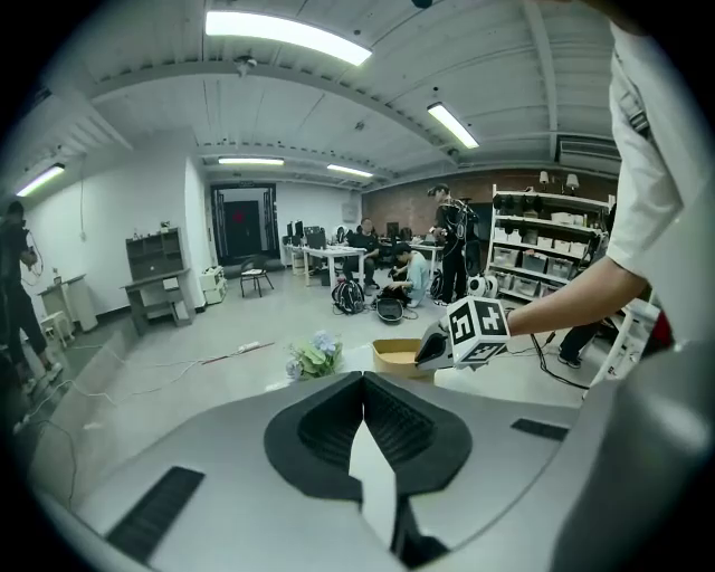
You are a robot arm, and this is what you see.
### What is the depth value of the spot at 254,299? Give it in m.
Estimated at 2.72 metres.

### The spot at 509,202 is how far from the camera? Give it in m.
Around 2.23 metres.

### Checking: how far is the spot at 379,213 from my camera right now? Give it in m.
About 5.39 metres.

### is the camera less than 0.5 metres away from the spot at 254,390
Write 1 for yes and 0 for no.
0

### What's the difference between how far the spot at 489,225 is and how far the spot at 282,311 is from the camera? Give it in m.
That's about 0.54 metres.

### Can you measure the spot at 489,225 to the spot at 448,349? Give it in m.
I'd say 3.90 metres.

